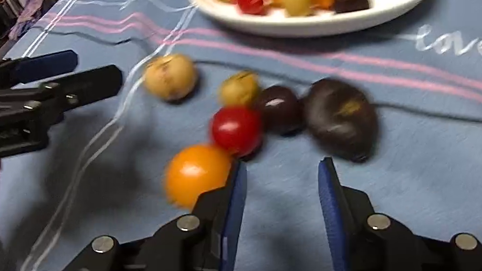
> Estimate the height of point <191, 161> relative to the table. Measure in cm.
2.8 cm
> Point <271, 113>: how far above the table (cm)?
1.7 cm
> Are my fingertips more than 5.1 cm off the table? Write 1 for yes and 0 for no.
0
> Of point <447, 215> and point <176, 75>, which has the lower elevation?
point <447, 215>
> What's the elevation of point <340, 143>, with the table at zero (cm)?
1.6 cm
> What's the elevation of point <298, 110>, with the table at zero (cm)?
1.6 cm
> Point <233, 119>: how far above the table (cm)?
2.2 cm
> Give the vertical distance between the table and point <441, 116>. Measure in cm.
0.0 cm
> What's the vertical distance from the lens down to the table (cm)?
14.8 cm
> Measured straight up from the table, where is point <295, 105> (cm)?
1.7 cm
